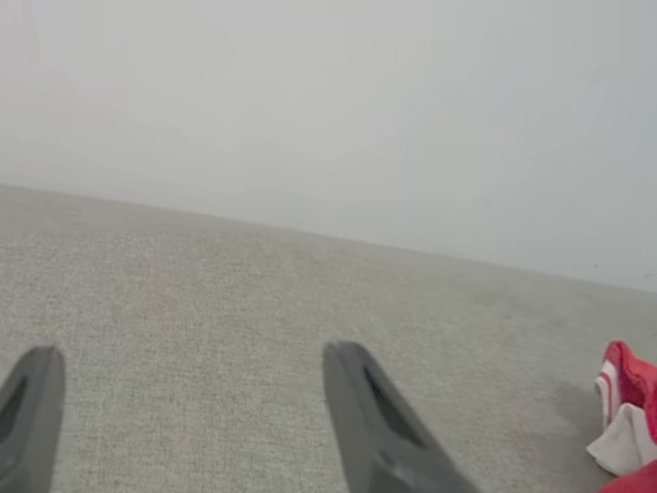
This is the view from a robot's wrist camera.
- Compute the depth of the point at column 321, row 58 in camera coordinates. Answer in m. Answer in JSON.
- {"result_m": 0.634}
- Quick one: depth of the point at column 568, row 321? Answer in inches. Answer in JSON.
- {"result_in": 19.1}
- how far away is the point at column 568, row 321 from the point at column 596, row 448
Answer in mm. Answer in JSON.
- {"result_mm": 152}
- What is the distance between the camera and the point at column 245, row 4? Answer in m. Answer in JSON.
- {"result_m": 0.593}
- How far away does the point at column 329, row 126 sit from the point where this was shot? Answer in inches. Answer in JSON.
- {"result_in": 26.3}
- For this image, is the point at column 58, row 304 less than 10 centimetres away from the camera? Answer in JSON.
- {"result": false}
